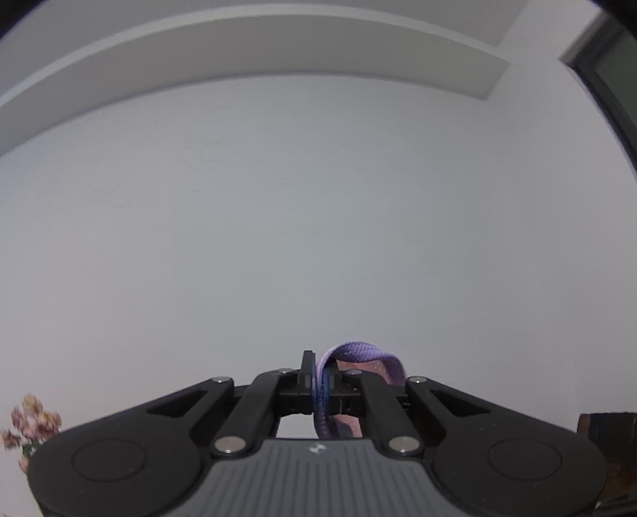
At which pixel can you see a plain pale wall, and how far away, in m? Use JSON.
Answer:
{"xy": [319, 219], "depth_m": 0.894}

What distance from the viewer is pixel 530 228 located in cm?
100.6

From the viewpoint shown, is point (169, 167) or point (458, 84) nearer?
point (169, 167)

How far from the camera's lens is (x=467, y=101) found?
1.128m

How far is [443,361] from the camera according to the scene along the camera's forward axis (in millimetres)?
851

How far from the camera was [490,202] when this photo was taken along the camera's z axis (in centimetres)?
99.8

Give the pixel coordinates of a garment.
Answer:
[358, 358]

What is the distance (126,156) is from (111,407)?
2.887 feet

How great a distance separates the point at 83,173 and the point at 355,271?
1.112 meters

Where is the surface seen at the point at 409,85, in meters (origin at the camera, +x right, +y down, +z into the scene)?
(0.423, -0.943, 1.089)

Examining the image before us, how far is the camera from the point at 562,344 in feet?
2.986

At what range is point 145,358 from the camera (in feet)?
2.425

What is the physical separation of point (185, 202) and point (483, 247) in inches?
40.98

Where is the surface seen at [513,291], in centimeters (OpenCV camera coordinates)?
(72.8, 1.3, 93.4)

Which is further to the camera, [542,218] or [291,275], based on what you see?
[542,218]

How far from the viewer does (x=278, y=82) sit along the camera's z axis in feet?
3.289

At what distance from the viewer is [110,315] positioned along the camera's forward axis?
0.745 m

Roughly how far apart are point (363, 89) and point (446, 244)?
29.58 inches

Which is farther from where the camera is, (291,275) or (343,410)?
(291,275)
